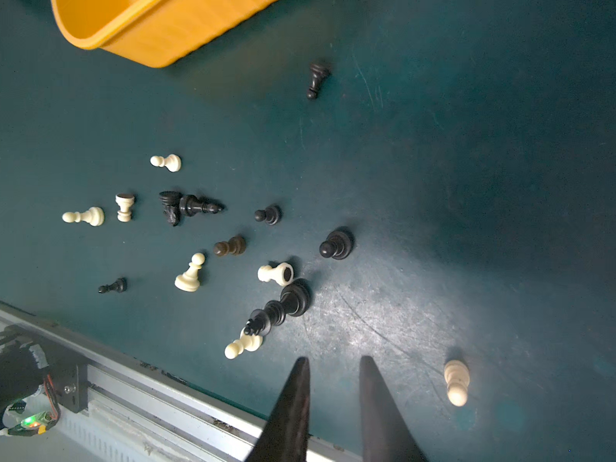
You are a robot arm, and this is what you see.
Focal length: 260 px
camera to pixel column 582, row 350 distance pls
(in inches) 5.6 inches
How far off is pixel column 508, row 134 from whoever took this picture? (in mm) 152 millimetres
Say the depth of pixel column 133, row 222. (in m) 0.314 metres
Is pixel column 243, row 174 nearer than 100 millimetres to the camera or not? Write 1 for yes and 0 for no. 0
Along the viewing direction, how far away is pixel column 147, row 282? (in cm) 31.0 centimetres
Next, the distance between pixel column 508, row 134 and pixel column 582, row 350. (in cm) 12.8 centimetres
